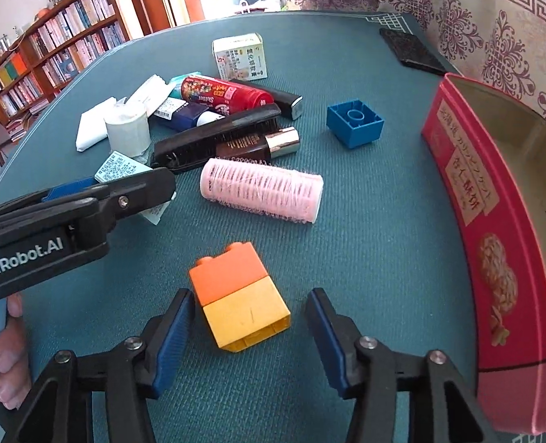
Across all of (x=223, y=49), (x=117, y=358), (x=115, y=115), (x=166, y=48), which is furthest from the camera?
(x=166, y=48)

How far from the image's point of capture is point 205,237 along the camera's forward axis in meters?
0.15

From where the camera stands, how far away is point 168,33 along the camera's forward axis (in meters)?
0.42

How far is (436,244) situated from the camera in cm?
13.6

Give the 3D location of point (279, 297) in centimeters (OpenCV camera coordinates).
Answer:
(0.3, 3.1, 9.8)

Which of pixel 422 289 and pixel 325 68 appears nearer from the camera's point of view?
pixel 422 289

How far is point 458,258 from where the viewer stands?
12.9cm

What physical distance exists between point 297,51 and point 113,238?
312mm

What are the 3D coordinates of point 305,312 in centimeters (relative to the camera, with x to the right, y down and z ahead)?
(1.7, 4.5, 11.8)

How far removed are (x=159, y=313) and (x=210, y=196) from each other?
2.97 inches

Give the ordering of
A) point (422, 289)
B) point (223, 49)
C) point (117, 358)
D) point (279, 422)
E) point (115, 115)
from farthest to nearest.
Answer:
point (223, 49) → point (115, 115) → point (422, 289) → point (279, 422) → point (117, 358)

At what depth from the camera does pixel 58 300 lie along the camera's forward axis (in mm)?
128

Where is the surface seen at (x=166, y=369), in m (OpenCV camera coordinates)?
(-0.035, 0.050, 0.069)

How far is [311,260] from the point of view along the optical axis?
0.14m

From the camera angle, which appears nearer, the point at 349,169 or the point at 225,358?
the point at 225,358

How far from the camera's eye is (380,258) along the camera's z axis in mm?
135

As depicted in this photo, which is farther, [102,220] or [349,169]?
[349,169]

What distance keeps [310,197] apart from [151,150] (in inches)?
5.97

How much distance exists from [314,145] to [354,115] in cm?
4.1

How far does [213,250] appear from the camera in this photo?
14.5cm

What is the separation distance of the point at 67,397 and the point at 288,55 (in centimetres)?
36.8

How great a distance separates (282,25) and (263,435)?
0.53 meters

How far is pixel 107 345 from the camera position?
4.47 inches
